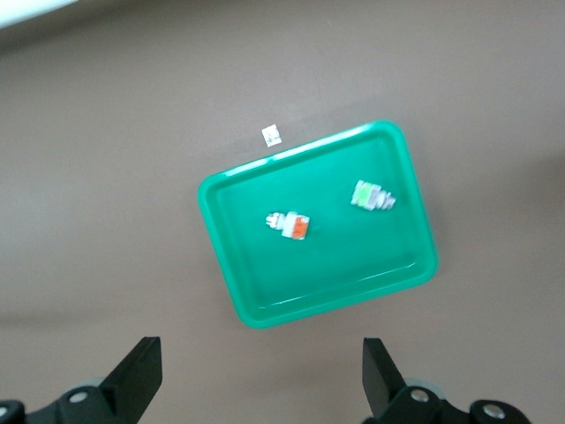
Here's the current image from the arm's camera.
Input: distance camera point x=483, y=94
Round it.
Output: Estimated at 52 centimeters.
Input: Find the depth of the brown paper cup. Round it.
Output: I'd need a view that shows the brown paper cup, and this one doesn't.
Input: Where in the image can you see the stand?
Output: I can't tell, because I don't see any stand.
Input: the depth at point x=399, y=290? Round it.
Output: It's roughly 55 centimeters from the lens.
Input: Locate a small white tag and estimate the distance from the camera (cm).
Output: x=273, y=134, 55 centimeters
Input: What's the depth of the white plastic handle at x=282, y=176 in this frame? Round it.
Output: The camera can't see the white plastic handle from here.
Input: Do you have the green tray in sight?
Output: yes
